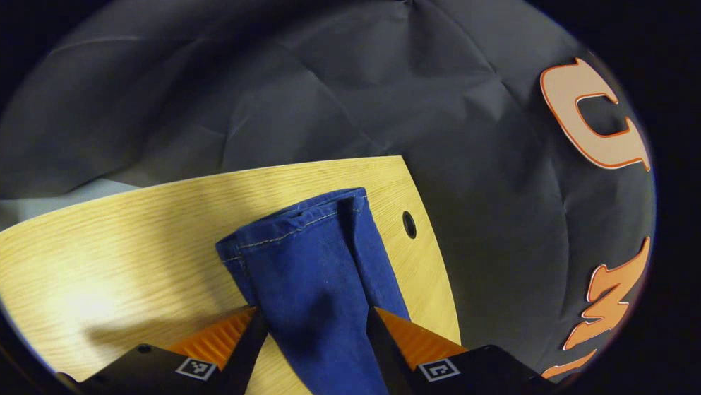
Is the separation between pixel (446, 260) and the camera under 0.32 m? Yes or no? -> No
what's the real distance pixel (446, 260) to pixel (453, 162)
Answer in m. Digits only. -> 0.275
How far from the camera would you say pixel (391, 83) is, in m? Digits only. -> 0.442
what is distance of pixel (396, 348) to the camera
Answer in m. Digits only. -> 0.075
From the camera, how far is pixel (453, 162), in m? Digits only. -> 0.472
